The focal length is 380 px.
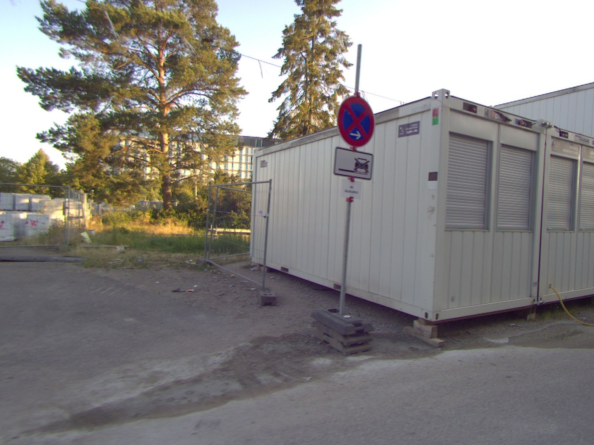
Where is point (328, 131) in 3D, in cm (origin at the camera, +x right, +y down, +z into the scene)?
(37, -101, 433)

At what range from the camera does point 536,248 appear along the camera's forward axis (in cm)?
588

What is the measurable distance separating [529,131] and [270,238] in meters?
4.74

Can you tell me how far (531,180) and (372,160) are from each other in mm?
2903

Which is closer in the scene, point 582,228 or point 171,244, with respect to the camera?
point 582,228

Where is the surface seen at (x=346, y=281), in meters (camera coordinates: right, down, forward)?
(0.68, 0.78, 5.10)

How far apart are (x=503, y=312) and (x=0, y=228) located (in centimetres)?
1944

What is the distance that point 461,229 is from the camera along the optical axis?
4.96m

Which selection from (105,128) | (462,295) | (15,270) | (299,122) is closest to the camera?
(299,122)

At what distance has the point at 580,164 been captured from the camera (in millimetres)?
6602

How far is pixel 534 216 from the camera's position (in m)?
5.88

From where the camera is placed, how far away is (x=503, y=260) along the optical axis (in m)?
5.47

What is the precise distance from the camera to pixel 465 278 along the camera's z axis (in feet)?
16.4

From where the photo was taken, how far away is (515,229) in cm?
550

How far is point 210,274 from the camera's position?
8.32 meters

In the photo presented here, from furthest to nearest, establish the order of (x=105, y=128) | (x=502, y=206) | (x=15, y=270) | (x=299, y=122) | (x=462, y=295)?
(x=105, y=128), (x=15, y=270), (x=502, y=206), (x=462, y=295), (x=299, y=122)

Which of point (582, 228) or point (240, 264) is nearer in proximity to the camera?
point (582, 228)

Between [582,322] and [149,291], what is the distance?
742 centimetres

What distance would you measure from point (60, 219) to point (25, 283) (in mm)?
10683

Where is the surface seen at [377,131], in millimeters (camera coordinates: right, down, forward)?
(1018, -1101, 4698)

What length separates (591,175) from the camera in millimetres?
6683

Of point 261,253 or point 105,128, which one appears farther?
point 105,128

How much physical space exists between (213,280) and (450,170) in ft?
16.4
